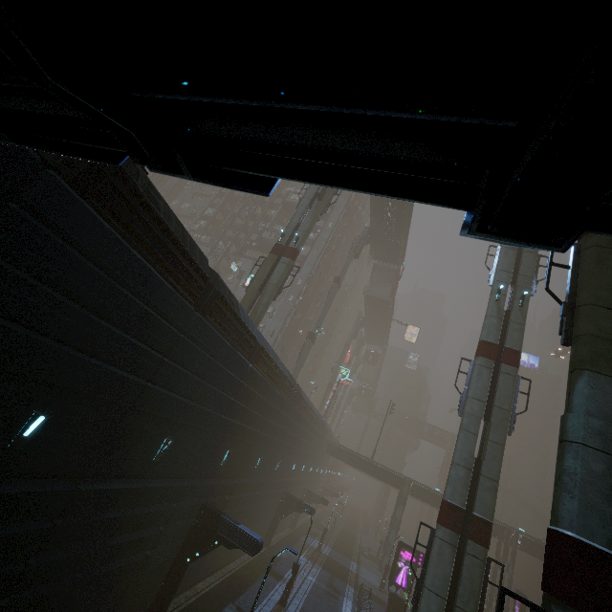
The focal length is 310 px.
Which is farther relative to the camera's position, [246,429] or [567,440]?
[246,429]

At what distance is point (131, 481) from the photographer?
35.7ft

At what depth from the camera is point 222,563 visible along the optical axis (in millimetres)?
21734

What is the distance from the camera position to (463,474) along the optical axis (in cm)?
1526

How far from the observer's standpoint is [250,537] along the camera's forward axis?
1469 centimetres

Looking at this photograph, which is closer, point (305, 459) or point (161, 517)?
point (161, 517)

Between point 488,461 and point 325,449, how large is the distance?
122ft

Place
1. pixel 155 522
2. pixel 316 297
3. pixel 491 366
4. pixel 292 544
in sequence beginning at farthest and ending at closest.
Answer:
pixel 316 297
pixel 292 544
pixel 491 366
pixel 155 522

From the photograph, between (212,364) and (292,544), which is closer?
(212,364)

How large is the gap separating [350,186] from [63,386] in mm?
9157

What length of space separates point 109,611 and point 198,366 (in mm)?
10043

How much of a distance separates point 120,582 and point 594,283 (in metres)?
18.7

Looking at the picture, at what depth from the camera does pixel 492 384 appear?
666 inches

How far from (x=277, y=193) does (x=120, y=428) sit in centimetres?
5343

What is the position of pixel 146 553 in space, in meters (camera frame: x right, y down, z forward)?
(-6.72, 10.43, 12.91)

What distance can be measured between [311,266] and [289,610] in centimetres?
3790

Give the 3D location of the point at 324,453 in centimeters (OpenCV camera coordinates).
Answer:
(298, 2364, 4897)

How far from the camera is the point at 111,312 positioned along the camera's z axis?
7.96 meters

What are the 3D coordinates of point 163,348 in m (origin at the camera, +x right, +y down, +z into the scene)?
(-4.68, 1.39, 10.01)

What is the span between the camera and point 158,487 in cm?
1198

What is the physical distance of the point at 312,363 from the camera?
65.6m

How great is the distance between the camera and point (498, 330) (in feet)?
60.4

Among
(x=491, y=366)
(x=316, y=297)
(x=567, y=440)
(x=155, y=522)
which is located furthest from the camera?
(x=316, y=297)
